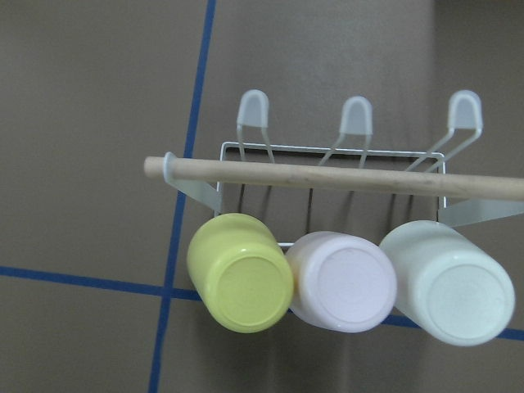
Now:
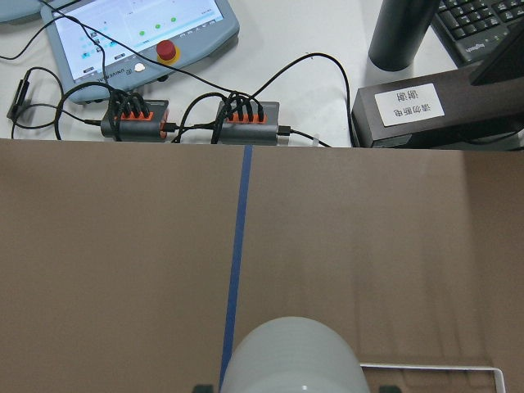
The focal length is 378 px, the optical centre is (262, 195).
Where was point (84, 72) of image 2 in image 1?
out of view
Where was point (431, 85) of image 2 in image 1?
out of view
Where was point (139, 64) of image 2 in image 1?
out of view
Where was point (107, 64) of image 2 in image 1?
out of view
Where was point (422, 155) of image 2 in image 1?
out of view
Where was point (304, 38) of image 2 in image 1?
out of view
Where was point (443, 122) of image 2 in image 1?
out of view
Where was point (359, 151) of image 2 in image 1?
out of view
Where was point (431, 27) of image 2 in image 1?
out of view
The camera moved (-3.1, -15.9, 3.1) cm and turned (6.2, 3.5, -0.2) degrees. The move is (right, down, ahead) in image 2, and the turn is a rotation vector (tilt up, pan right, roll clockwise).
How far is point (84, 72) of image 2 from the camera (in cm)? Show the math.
Same point in image 1: out of view, so can't triangulate
Depth ≈ 60.6 cm
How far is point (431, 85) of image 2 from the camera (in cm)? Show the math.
Same point in image 1: out of view, so can't triangulate
Depth ≈ 50.4 cm
